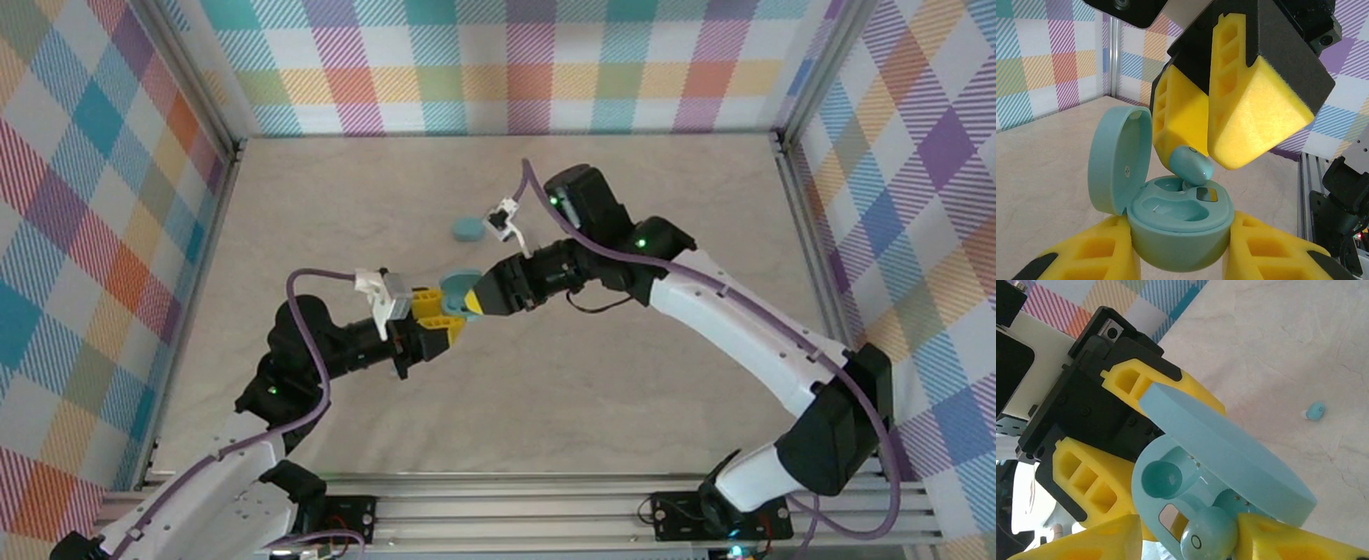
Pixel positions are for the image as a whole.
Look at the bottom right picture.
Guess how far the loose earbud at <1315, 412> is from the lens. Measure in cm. about 34.1 cm
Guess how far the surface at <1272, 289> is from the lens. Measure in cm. about 45.3 cm
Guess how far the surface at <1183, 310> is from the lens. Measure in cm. about 60.8 cm
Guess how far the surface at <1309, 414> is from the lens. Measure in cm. about 34.4 cm
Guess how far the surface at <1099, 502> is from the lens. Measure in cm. about 12.3 cm
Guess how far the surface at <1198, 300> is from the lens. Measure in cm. about 58.4 cm
